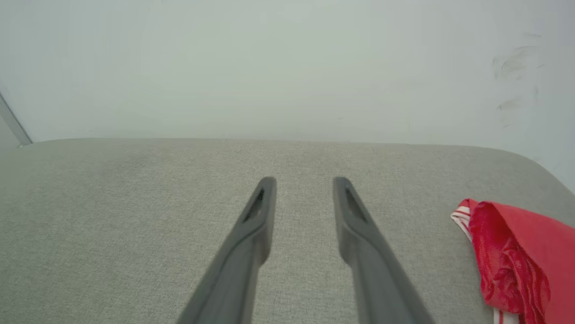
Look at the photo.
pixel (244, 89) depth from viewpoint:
65.9 centimeters
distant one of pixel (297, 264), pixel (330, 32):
pixel (330, 32)
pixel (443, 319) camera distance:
21.4 centimeters
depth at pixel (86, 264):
29.0 centimeters
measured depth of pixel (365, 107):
62.3 centimeters
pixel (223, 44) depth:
61.7 centimeters
